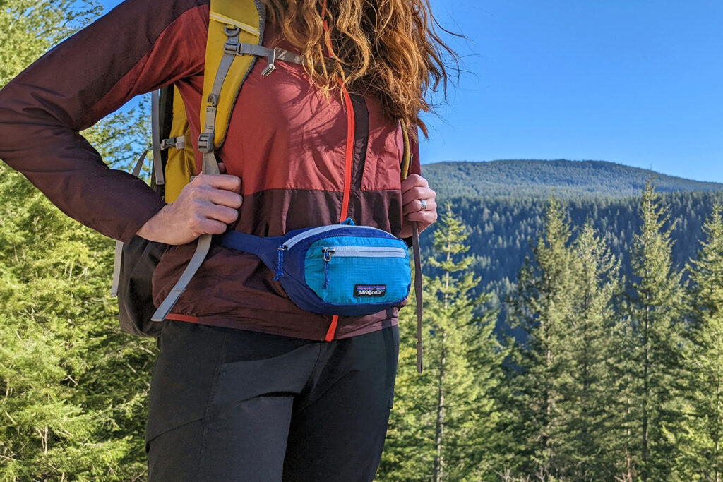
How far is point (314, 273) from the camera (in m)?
1.15
